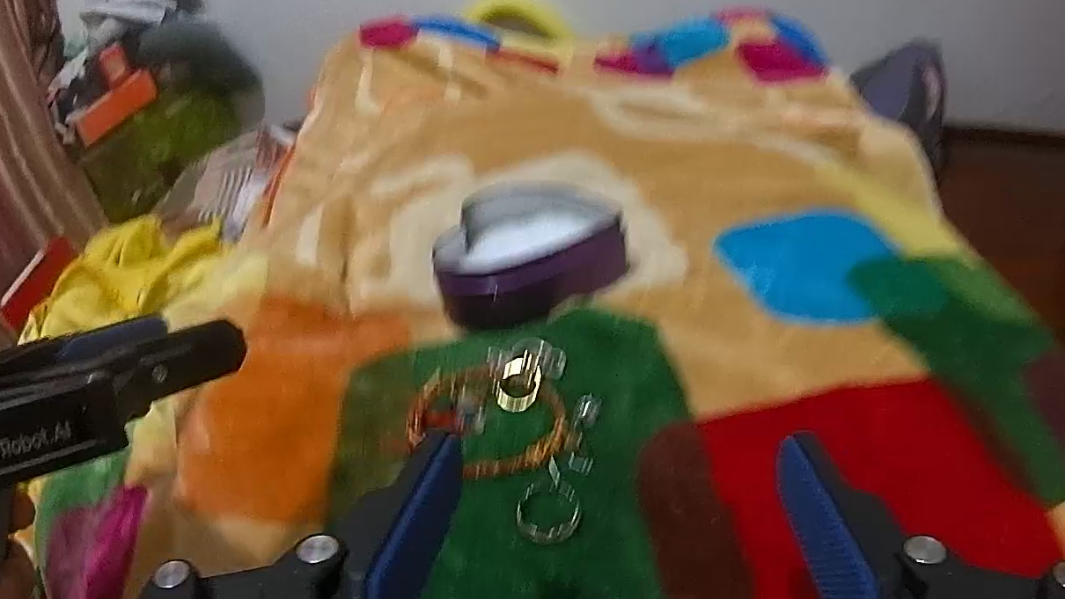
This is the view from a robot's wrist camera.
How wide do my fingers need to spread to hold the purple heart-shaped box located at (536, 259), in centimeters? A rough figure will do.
10 cm
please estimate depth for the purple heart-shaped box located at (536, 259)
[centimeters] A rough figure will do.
Roughly 26 cm.
